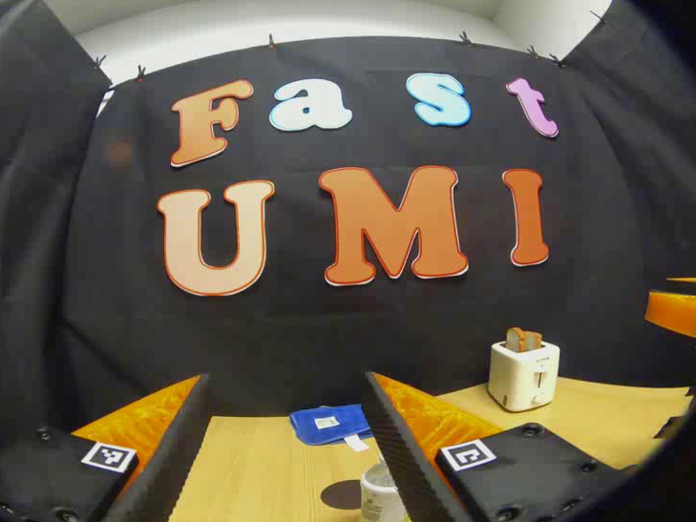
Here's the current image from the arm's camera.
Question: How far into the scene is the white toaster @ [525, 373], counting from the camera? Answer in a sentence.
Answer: The white toaster @ [525, 373] has a depth from the camera of 555 millimetres.

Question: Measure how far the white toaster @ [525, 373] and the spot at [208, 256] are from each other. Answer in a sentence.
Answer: A string stretched from the white toaster @ [525, 373] to the spot at [208, 256] would measure 786 millimetres.

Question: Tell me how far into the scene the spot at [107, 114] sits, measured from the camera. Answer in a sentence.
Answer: The spot at [107, 114] sits 605 millimetres from the camera.

